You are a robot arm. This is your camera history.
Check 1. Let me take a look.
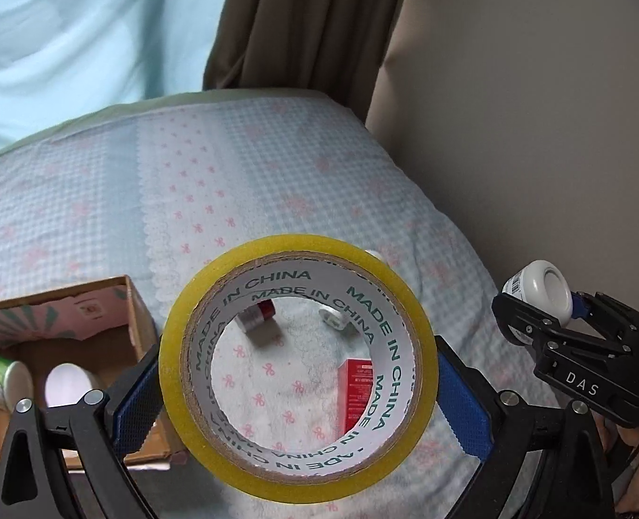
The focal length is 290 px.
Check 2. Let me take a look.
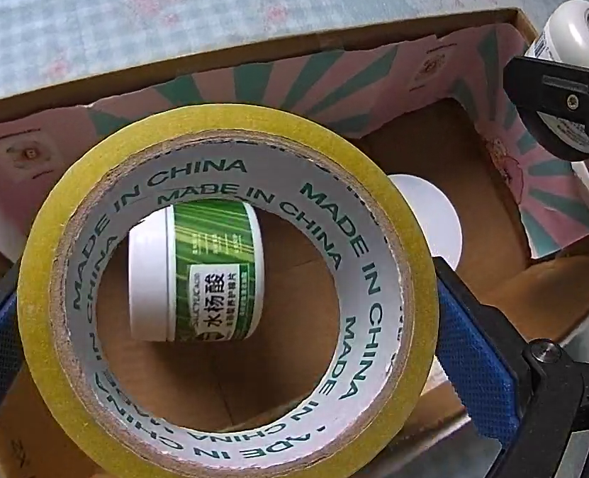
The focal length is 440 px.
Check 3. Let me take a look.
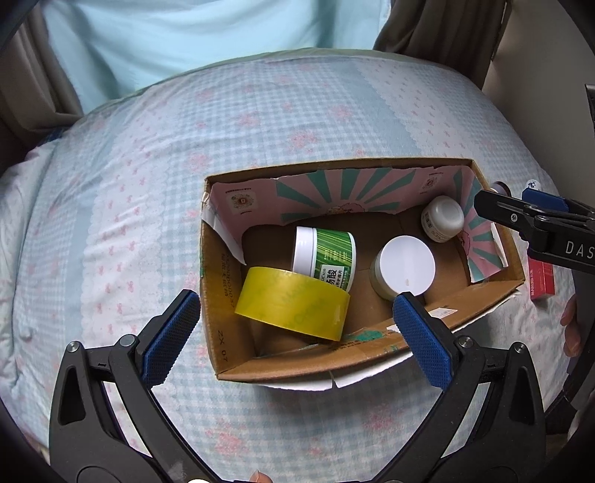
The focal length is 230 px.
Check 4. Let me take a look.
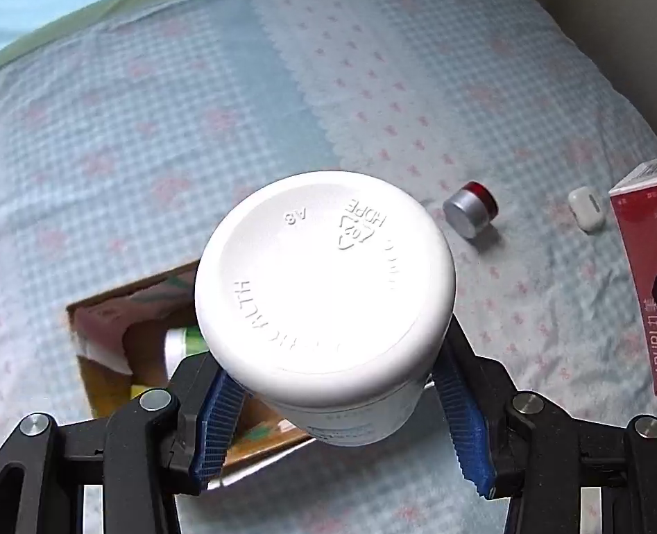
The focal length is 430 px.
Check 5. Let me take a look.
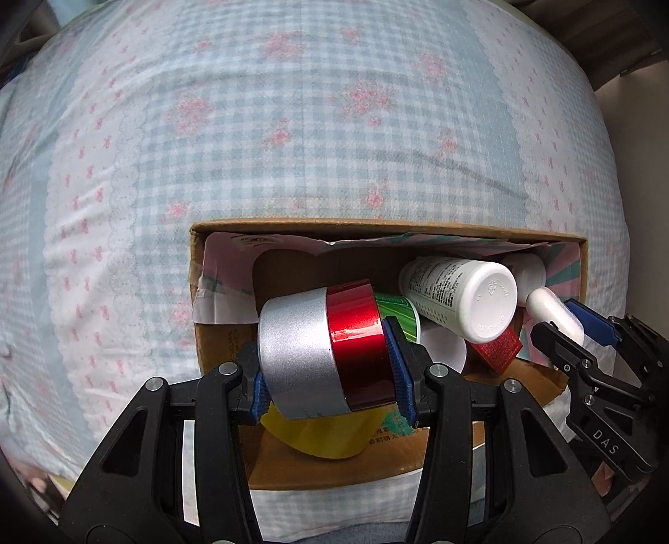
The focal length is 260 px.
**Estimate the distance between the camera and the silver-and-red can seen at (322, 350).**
8 cm

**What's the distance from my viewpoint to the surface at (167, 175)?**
19 cm

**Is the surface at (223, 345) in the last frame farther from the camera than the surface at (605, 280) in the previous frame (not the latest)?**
No

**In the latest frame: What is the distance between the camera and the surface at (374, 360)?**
8 cm

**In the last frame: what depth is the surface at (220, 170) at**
20 cm

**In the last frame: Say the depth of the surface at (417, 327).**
16 cm

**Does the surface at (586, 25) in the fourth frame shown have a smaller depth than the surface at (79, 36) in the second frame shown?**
No

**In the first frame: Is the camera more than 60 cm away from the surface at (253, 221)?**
No

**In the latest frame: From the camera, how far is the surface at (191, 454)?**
19 cm

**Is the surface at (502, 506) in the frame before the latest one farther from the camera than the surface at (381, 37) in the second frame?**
Yes

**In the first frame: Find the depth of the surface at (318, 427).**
28 cm

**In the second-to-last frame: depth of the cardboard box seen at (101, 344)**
37 cm

